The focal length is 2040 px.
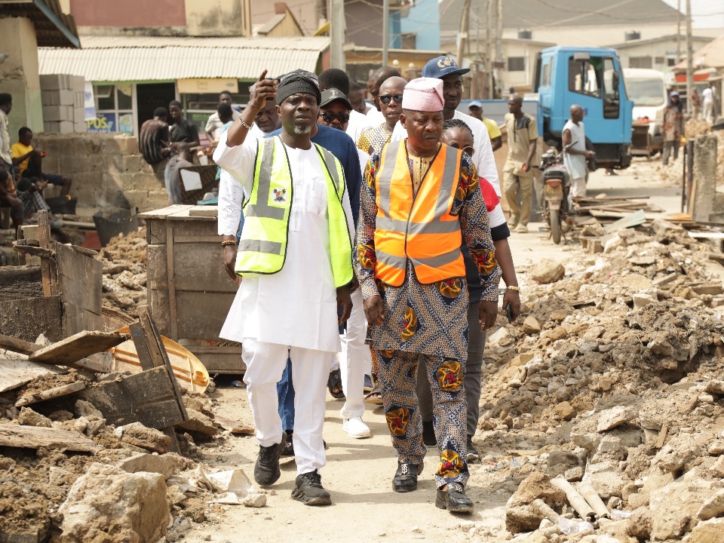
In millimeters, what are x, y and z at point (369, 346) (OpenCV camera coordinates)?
(44, 456, 12414)

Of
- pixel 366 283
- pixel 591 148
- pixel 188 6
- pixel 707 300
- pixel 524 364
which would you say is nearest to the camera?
pixel 366 283

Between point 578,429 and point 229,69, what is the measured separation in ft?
144

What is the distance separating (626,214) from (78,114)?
11784 millimetres

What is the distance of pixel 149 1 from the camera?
59511mm

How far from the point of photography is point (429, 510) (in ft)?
30.9

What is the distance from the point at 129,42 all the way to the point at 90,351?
4779cm

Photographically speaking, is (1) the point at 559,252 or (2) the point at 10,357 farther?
(1) the point at 559,252

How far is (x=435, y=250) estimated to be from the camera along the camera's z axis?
30.3 feet

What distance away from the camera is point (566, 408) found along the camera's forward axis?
12203 millimetres

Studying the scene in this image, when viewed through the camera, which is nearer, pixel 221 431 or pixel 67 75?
pixel 221 431

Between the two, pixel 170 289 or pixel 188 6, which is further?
pixel 188 6

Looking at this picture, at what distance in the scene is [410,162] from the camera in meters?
9.41

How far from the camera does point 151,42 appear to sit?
189 ft

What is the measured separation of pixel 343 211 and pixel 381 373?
32.1 inches

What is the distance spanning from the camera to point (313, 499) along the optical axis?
9.51 metres

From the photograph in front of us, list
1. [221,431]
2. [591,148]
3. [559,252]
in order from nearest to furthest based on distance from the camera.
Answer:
[221,431] < [559,252] < [591,148]

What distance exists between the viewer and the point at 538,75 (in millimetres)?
45881

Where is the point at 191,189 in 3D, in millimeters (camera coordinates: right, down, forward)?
(-1953, -940, 23451)

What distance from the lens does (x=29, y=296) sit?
532 inches

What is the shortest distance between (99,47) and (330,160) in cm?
4766

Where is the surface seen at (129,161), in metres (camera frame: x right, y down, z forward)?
(-3.46, -1.64, 30.40)

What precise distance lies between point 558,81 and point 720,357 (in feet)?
96.1
